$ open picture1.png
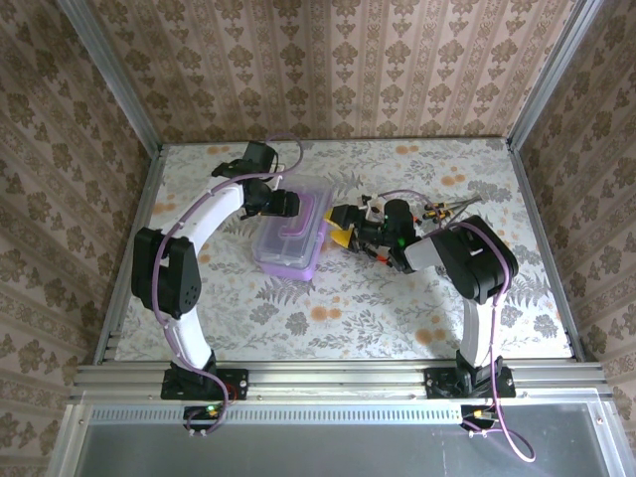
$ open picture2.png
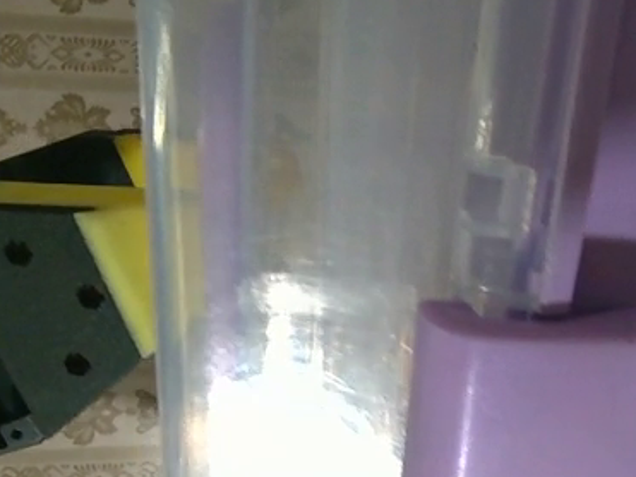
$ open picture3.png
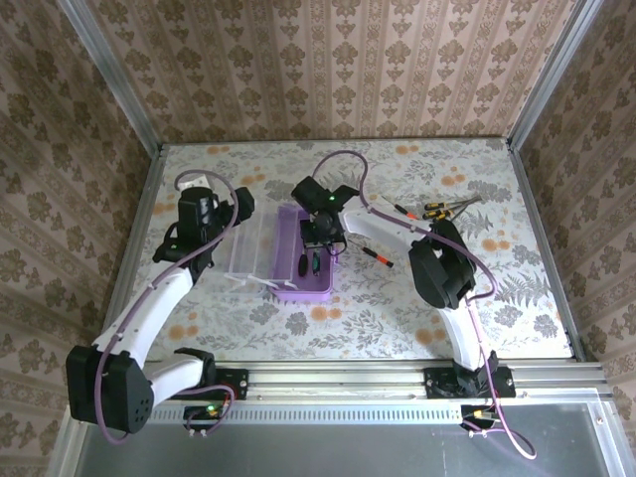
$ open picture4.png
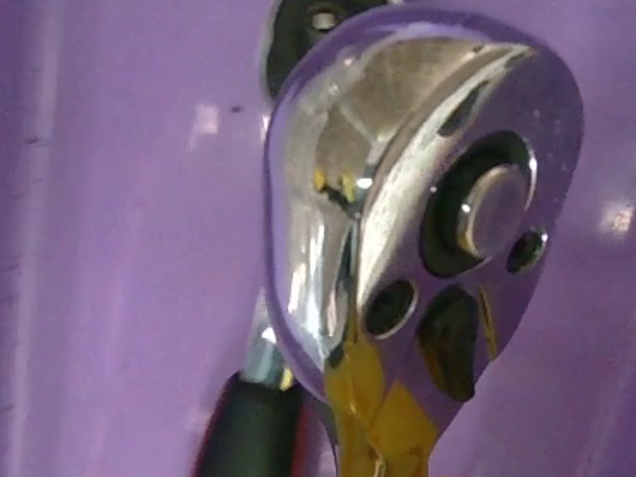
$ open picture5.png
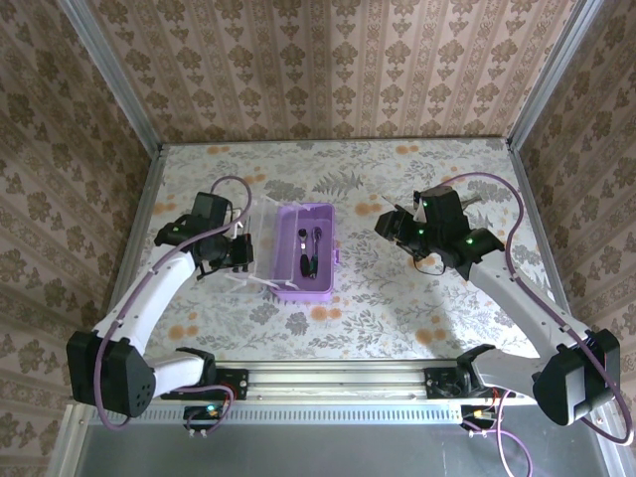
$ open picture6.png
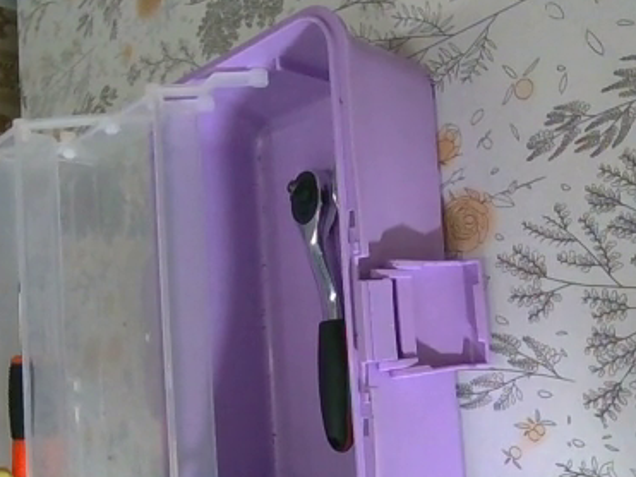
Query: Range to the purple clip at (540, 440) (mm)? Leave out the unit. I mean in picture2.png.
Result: 92
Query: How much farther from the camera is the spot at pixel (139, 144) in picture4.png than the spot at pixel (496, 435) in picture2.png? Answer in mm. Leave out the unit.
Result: 58
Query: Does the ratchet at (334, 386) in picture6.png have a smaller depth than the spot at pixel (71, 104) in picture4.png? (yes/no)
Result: No.
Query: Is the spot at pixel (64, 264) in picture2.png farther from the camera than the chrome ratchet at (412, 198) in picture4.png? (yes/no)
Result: Yes.
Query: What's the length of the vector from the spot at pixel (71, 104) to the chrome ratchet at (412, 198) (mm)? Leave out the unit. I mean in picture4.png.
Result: 106
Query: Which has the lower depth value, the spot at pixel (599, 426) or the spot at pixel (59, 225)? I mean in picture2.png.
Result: spot at pixel (599, 426)
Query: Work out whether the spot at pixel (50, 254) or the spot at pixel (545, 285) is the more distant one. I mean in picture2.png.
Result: spot at pixel (50, 254)
